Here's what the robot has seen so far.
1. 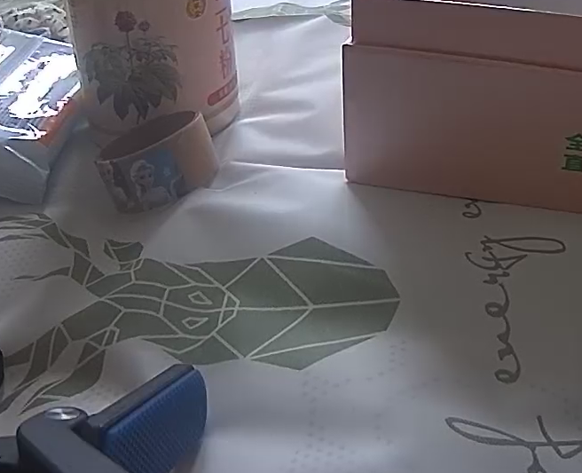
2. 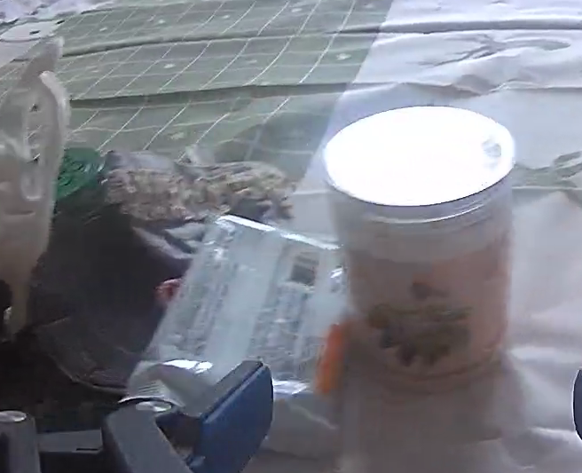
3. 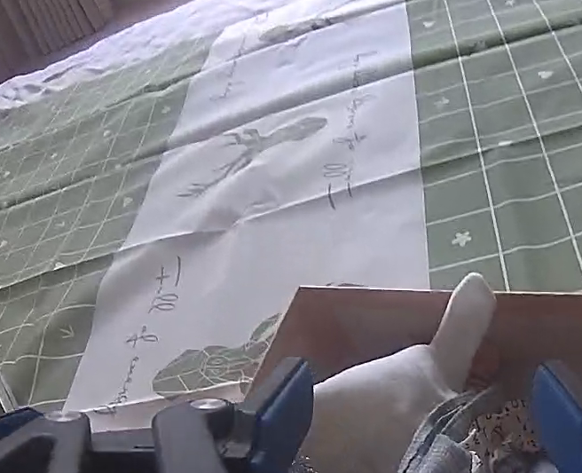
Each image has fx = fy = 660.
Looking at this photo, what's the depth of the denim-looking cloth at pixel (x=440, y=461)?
about 11 inches
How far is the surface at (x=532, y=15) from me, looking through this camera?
about 26 inches
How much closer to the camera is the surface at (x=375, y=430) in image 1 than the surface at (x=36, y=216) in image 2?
5 inches
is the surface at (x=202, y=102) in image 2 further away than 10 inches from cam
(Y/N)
Y
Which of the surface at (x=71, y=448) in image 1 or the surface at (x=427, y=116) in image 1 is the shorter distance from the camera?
the surface at (x=71, y=448) in image 1
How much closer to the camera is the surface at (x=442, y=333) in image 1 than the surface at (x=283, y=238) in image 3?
15 inches
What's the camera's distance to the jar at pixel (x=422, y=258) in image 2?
about 10 inches
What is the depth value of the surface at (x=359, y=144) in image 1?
about 9 inches
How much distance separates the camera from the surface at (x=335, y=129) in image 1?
about 11 inches
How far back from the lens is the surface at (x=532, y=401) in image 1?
about 6 inches
